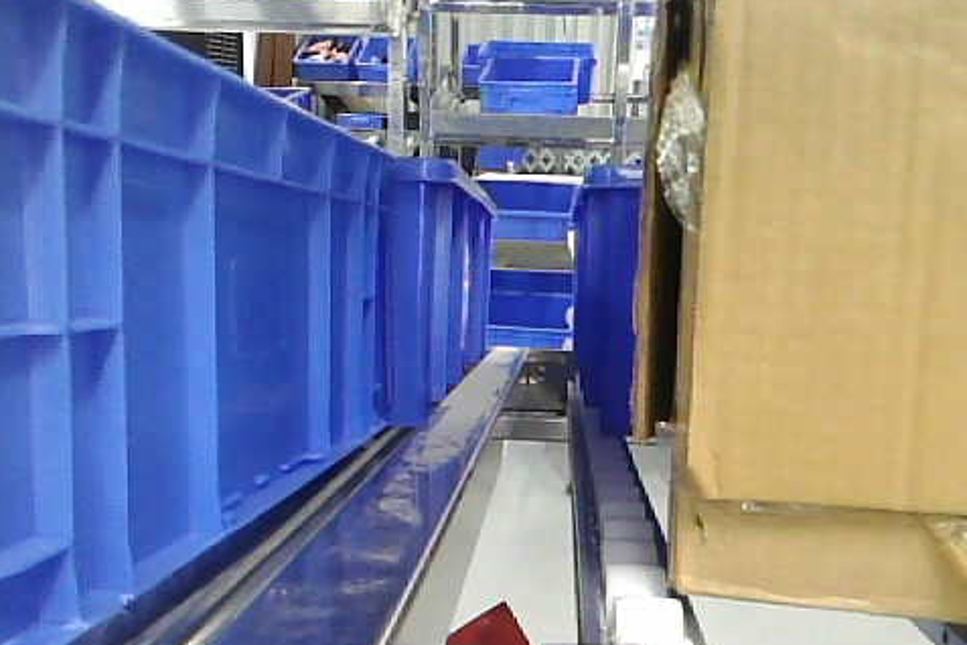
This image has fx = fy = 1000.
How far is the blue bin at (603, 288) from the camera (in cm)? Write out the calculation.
Real size ≈ 15.1 cm
Edge pixels: (599, 408), (609, 166)
Size in pixels = √((609 - 599)² + (408 - 166)²) = 242 px
Depth = focal length · real size / size in pixels = 1000 · 15.1 / 242 = 62.4 cm
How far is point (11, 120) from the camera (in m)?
0.23
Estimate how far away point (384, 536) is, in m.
0.35
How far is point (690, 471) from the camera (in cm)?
31.3
